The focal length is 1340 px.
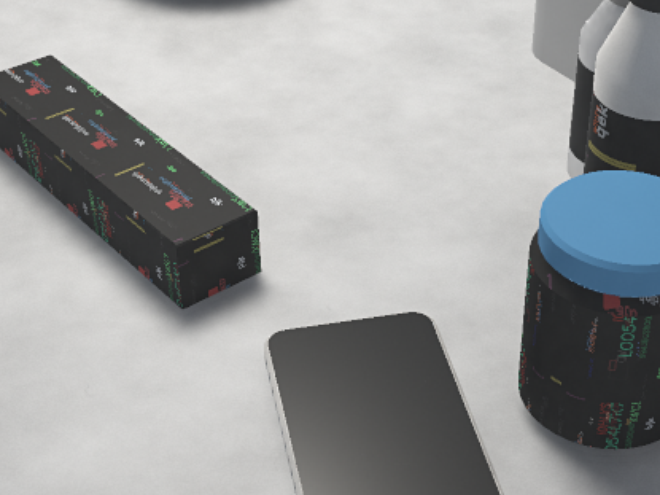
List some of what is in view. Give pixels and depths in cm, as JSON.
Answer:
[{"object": "phone", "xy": [392, 468], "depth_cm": 52.0}, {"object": "box", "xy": [121, 180], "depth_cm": 63.3}]

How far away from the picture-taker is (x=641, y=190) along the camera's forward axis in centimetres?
51.7

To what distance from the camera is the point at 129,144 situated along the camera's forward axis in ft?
2.162

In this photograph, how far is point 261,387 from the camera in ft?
1.874

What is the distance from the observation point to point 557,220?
50.2 centimetres

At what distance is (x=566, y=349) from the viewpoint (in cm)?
50.8

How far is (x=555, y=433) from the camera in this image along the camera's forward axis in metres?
0.535

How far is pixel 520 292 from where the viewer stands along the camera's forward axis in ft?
2.031

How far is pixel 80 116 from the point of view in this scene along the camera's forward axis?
0.680m

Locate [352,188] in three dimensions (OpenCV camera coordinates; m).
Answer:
(0.012, -0.030, 0.690)
